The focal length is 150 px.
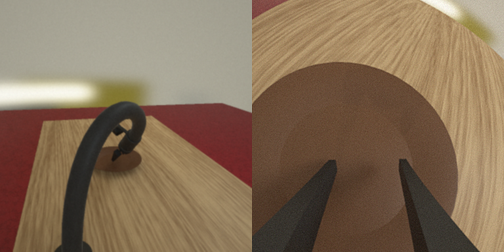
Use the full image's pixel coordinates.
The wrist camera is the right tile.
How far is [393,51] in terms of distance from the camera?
0.756ft

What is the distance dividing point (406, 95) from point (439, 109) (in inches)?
2.46

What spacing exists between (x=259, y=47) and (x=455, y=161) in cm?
31.7

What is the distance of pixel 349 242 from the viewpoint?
10.6 cm

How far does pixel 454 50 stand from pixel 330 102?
0.318 meters

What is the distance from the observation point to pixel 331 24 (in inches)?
8.84

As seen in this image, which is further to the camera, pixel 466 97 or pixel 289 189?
pixel 466 97

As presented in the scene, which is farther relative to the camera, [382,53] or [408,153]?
[382,53]

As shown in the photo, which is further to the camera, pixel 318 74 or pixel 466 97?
pixel 466 97

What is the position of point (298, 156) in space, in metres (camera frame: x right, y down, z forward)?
(-0.073, 0.029, 0.128)

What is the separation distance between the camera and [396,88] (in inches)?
6.91

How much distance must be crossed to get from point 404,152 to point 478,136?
0.143m

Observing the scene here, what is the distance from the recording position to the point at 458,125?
0.666 feet

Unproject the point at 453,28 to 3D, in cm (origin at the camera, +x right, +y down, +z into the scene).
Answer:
(24.4, -31.5, 38.3)

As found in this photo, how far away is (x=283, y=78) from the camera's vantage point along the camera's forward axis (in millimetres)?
137

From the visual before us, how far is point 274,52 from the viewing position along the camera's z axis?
0.557 ft

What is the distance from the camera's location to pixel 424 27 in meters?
0.313
